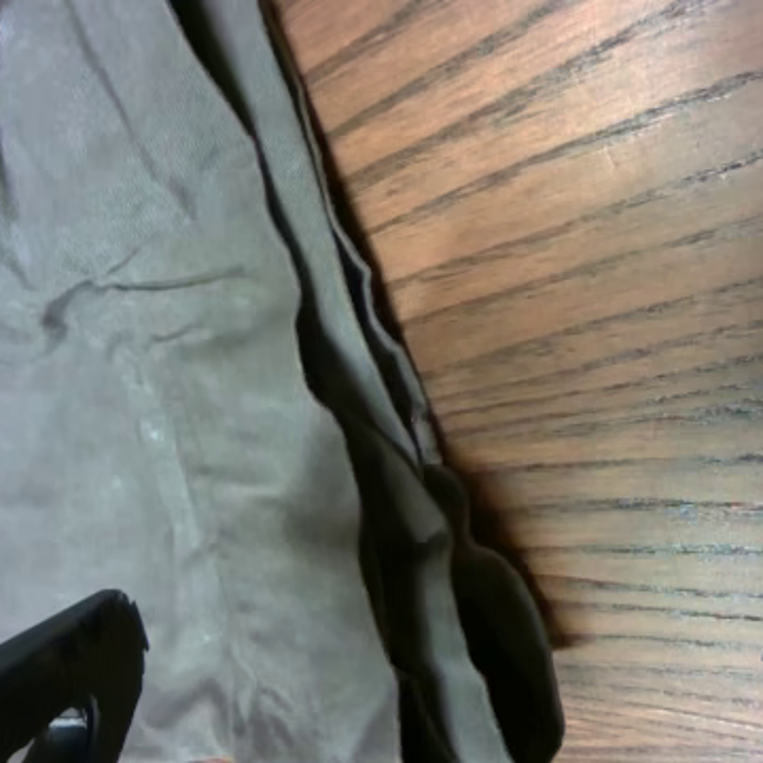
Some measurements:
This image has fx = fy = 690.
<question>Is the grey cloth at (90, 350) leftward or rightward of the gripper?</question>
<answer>left</answer>
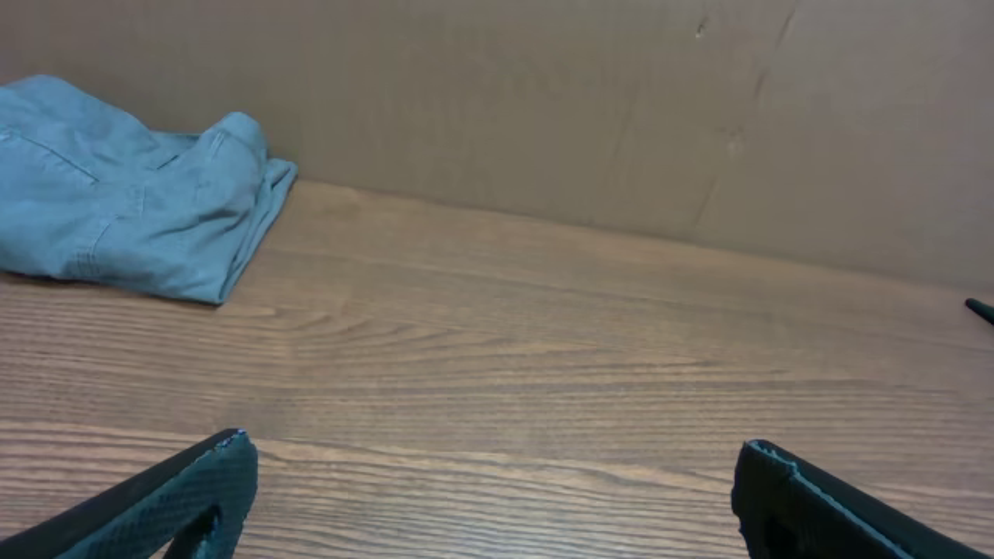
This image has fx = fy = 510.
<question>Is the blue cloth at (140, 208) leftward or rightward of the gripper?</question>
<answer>left</answer>
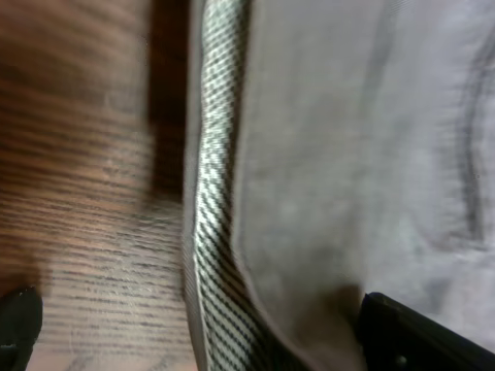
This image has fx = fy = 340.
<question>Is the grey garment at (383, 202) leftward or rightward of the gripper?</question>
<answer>right</answer>
